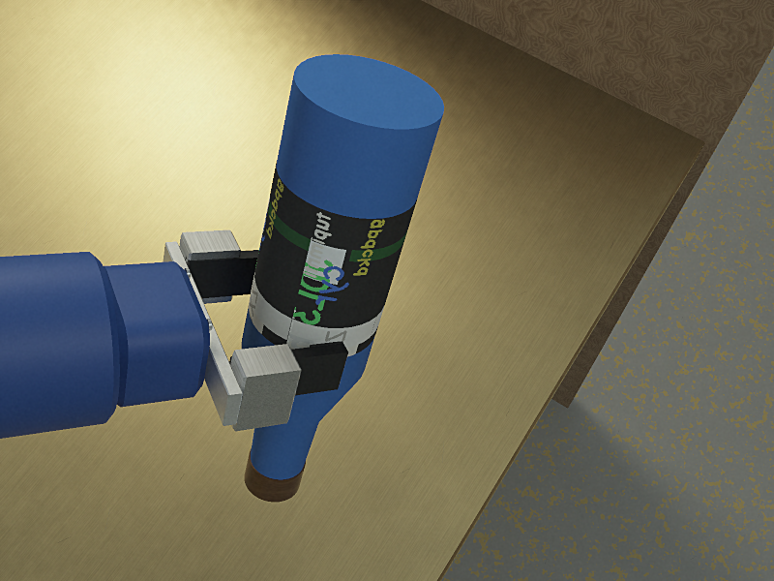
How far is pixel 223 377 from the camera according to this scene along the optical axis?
37.1 cm

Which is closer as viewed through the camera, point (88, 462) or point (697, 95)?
point (88, 462)

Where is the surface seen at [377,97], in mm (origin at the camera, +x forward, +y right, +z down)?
(358, -4, -74)

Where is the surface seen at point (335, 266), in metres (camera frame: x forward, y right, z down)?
(0.375, -0.021, -0.010)

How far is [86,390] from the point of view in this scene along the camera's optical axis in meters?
0.352

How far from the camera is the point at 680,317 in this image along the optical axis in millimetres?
1536

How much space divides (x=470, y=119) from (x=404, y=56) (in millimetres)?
93

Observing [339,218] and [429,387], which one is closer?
[339,218]

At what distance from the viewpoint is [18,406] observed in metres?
0.343

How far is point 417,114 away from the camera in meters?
0.354

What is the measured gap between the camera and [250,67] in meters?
0.868

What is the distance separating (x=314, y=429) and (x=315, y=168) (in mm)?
160

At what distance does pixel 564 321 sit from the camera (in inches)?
29.76

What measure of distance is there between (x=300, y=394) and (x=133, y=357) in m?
0.076

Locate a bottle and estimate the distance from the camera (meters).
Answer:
[334,232], 0.366 meters

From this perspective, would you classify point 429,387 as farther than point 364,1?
No

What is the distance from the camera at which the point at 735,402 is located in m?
1.471

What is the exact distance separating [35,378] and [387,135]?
0.515ft
